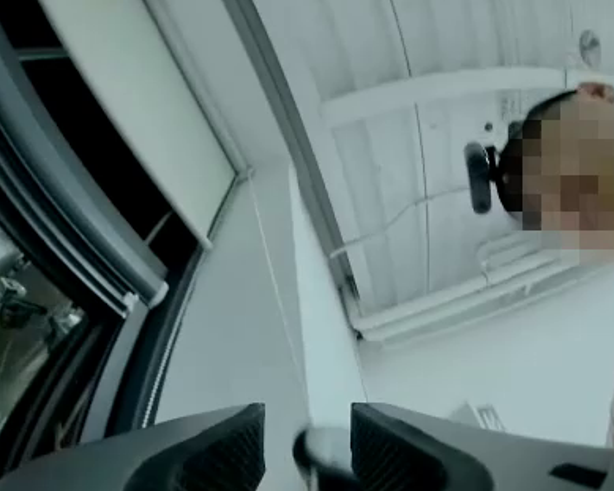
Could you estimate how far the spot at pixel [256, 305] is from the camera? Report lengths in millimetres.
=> roughly 357mm
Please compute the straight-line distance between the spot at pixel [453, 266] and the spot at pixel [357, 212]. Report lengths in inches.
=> roughly 40.2in
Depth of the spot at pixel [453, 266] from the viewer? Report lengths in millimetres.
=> roughly 1807mm
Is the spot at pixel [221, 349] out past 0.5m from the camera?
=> no
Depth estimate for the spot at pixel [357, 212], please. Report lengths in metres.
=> roughly 1.505m
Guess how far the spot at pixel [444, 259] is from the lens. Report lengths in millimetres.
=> roughly 1766mm
